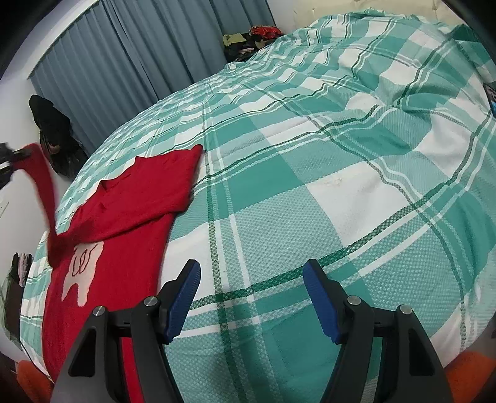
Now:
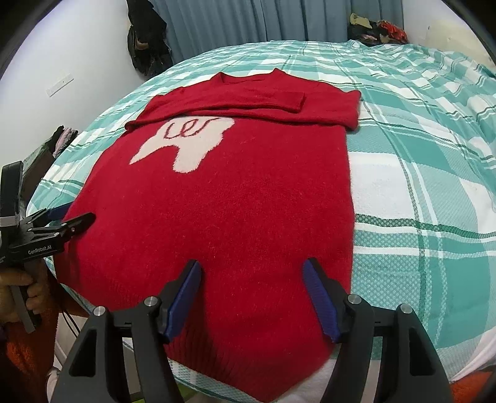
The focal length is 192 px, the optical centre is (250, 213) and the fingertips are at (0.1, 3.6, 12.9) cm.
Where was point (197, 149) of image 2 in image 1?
[86, 284]
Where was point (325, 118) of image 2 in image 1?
[156, 213]
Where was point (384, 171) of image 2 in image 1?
[191, 253]
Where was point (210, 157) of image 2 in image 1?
[91, 290]
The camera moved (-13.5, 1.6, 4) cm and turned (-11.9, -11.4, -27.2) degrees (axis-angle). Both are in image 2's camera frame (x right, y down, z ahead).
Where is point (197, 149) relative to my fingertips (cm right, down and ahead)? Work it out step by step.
Same point in image 1: (86, 284)
Lens distortion: too large to triangulate
Depth: about 16.8 cm
Right of the camera: about -4.9 cm
Down from the camera: about -6.0 cm
Offset = (right, down, depth) - fingertips = (-4.9, -6.0, 16.8) - (0.1, 3.6, 12.9) = (-5.0, -9.6, 3.9) cm
Is that point where the fingertips would close? no
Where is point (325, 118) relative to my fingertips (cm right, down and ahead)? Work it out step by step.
Same point in image 1: (156, 213)
Lens distortion: too large to triangulate
Depth: about 18.2 cm
Right of the camera: about 8.4 cm
Down from the camera: about -10.5 cm
Offset = (right, down, depth) - fingertips = (8.4, -10.5, 18.2) - (0.1, 3.6, 12.9) = (8.3, -14.1, 5.3) cm
Is that point where the fingertips would close? no
